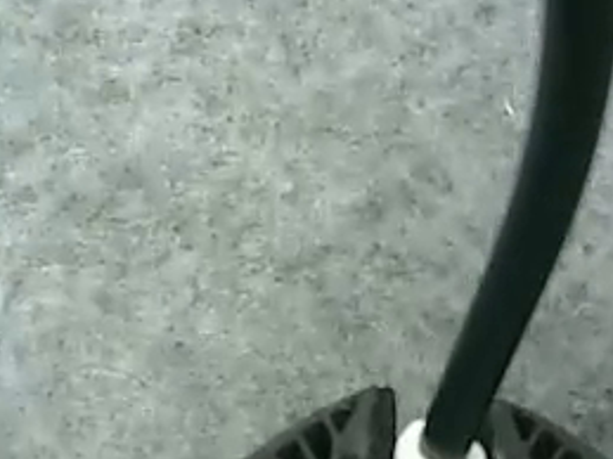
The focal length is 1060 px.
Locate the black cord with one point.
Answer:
(571, 43)

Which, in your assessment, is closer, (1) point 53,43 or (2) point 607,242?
(2) point 607,242

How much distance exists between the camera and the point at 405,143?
19.1 centimetres

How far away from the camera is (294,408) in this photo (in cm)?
18.3

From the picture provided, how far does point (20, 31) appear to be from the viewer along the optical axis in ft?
0.730

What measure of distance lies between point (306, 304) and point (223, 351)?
1.6 cm

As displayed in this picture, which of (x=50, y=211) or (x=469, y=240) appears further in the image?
(x=50, y=211)

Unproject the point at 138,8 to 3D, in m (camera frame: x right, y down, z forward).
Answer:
(-0.031, -0.042, 0.217)

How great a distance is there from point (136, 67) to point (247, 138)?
0.091 feet

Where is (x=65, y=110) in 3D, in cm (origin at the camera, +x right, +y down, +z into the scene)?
(-4.4, -2.2, 21.5)

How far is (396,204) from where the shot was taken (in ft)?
0.617

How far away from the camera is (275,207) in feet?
0.640

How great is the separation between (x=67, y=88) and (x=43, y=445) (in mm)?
67

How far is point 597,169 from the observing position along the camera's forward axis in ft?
0.586

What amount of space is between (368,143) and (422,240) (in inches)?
0.84

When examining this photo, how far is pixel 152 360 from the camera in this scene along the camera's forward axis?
193 mm

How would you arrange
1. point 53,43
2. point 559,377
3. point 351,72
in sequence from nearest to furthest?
point 559,377
point 351,72
point 53,43

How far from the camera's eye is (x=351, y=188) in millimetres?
192
